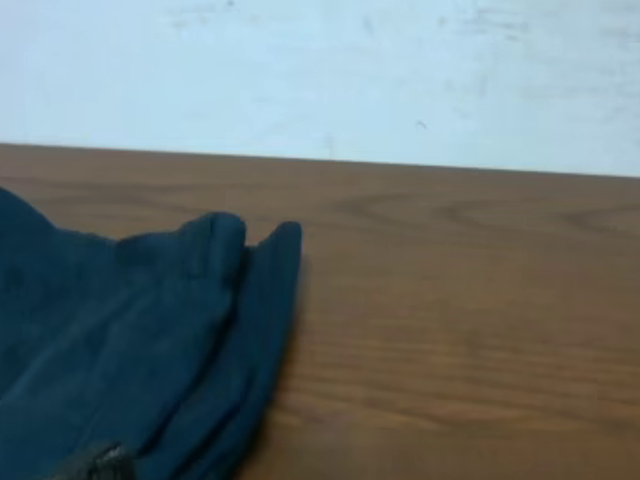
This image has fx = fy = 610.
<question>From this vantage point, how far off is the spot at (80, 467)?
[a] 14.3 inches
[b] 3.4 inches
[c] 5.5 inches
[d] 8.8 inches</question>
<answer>b</answer>
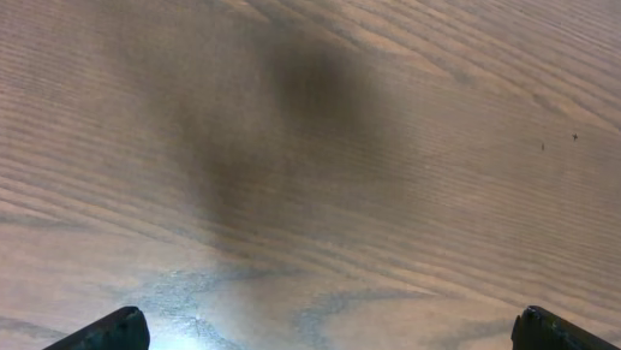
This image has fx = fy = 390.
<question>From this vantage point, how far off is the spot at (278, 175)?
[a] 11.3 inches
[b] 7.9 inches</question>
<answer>a</answer>
